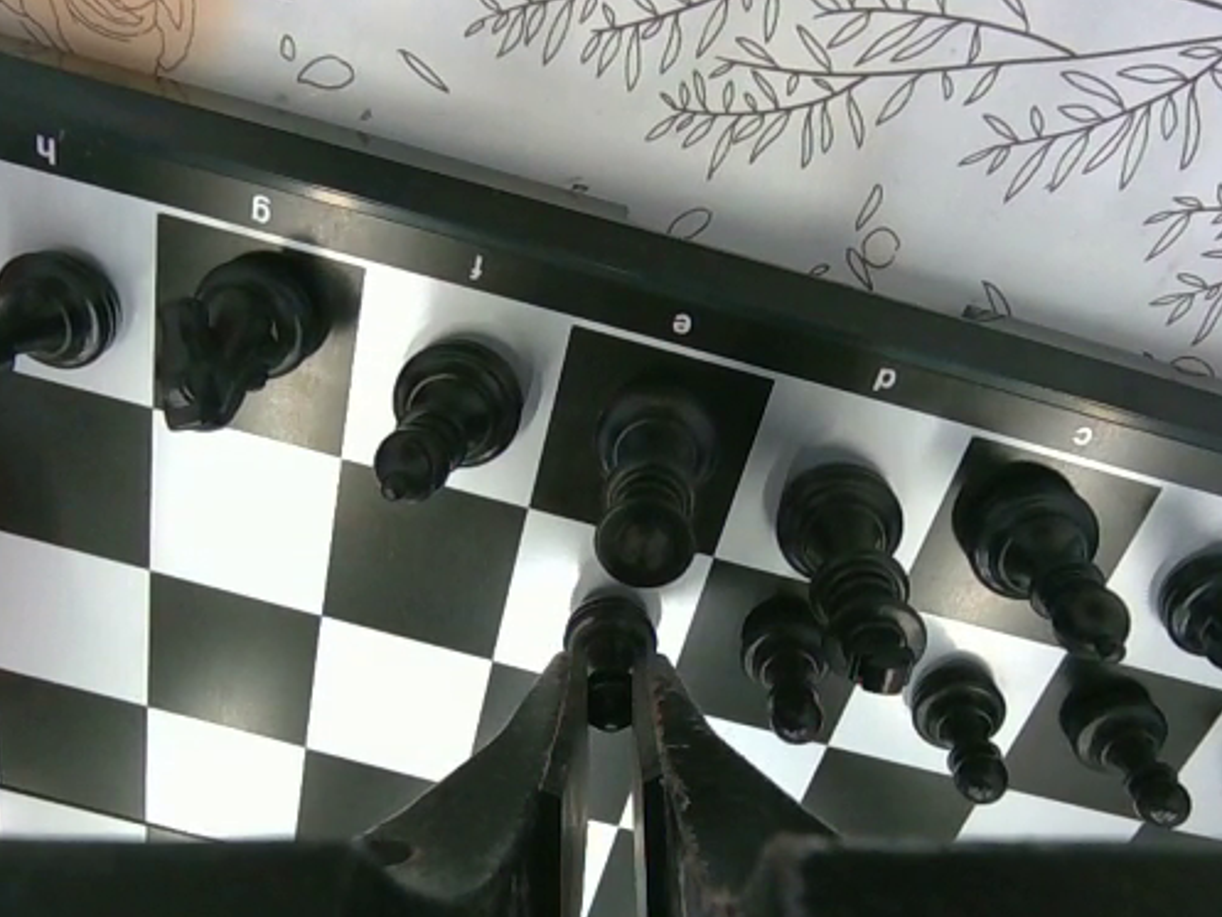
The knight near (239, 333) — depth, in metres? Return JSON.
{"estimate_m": 0.132}
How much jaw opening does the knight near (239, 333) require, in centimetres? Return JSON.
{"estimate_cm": 1.6}
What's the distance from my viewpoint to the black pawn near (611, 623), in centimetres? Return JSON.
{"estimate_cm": 15.6}
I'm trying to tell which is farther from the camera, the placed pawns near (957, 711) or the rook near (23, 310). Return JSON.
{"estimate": "placed pawns"}
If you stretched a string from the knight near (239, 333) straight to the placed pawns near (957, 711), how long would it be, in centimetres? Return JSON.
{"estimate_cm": 12.8}
